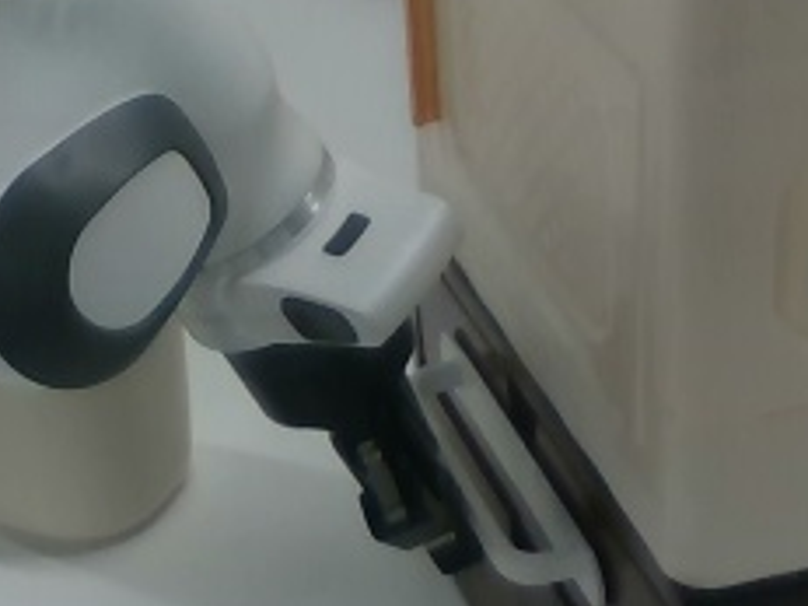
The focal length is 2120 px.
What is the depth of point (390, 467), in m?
0.88
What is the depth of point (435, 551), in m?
0.95
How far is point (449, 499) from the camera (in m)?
0.93
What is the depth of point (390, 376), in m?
0.87
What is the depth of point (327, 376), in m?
0.86
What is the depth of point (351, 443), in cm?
88.1
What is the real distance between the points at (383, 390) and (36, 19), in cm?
22.4
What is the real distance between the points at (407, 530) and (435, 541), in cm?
6.4
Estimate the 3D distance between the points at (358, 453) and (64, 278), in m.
0.20
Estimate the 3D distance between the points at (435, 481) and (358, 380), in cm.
8.5
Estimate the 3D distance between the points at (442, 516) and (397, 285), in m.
0.14
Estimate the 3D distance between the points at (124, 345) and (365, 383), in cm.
14.7
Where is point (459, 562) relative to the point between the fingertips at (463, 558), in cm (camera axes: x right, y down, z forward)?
-0.4, 0.0, -1.6
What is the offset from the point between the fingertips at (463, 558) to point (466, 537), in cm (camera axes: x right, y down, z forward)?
-0.1, -1.1, -1.6
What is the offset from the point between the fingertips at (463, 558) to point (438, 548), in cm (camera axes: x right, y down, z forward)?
-1.5, -0.6, -2.2
